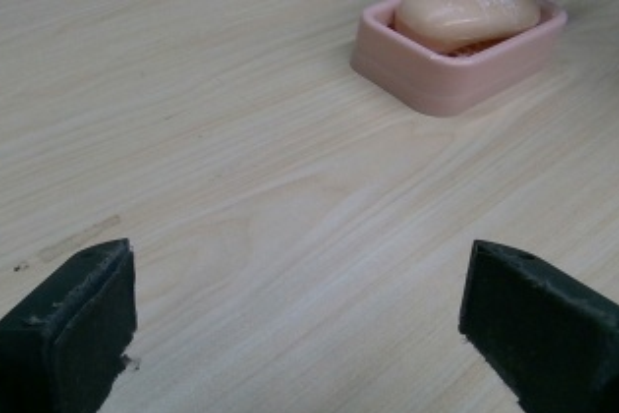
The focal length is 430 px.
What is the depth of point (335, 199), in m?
0.217
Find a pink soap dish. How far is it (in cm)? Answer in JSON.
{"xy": [439, 83], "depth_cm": 24.6}
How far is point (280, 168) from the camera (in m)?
0.230
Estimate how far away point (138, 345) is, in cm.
17.0
